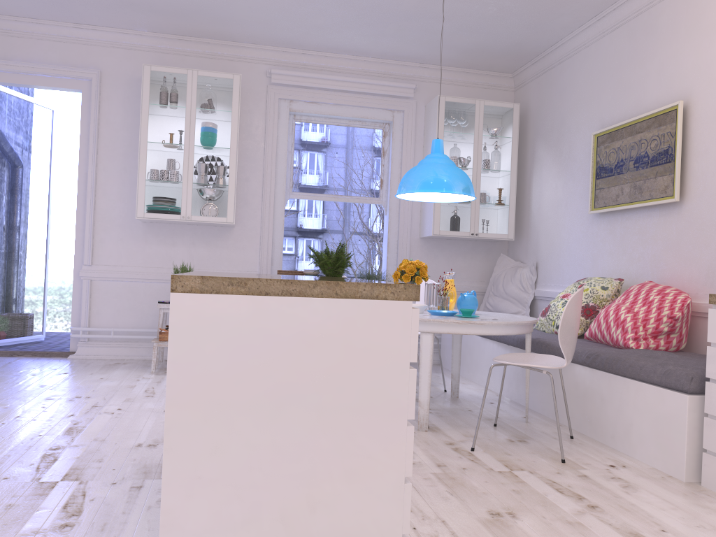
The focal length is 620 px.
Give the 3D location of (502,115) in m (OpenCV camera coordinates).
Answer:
(1.37, -1.46, 5.88)

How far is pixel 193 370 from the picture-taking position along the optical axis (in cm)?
157

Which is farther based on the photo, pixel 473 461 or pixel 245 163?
pixel 245 163

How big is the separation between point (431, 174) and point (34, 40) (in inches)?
151

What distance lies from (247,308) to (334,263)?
149 inches

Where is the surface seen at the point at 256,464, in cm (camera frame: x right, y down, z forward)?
(-26, 51, 160)

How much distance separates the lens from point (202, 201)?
5.33 metres

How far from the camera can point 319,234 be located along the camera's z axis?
366 inches

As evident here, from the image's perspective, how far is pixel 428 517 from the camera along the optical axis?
87.6 inches

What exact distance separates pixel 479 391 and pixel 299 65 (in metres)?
3.42

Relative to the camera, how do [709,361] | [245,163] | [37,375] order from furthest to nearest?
1. [245,163]
2. [37,375]
3. [709,361]

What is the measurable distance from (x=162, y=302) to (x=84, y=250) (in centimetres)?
97

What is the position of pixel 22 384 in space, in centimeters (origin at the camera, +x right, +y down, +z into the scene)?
(-230, 79, 425)

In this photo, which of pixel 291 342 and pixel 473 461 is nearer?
pixel 291 342

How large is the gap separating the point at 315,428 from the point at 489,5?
4.06m

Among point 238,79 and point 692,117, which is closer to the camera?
point 692,117

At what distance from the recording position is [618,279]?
427 centimetres

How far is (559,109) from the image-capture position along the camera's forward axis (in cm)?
544

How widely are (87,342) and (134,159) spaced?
5.55 feet

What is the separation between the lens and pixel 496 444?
10.6 ft

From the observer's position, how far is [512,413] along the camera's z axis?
4.00m

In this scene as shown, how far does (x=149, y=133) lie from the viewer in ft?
17.2

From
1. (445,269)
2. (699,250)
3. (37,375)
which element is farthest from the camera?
(445,269)
